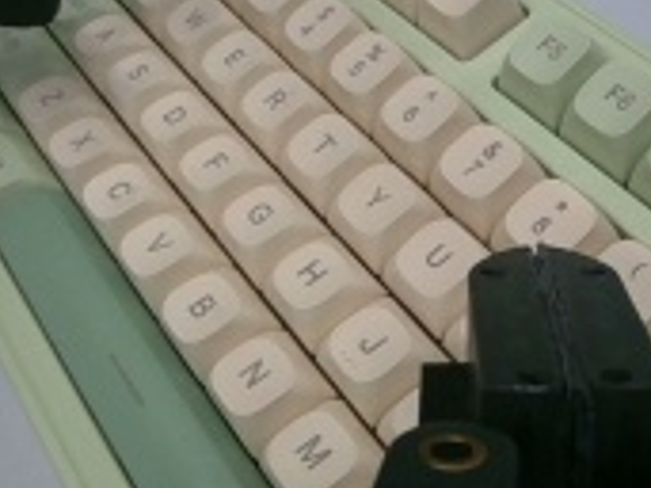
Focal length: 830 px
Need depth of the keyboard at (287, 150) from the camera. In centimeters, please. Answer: around 17.9 cm
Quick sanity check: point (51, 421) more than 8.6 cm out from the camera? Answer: yes
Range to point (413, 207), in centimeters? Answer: around 15.9 cm
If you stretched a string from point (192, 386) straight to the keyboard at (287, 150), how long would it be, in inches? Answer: around 2.1 in
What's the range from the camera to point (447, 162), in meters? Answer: around 0.160 m
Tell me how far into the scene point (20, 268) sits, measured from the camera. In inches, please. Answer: around 7.2 in
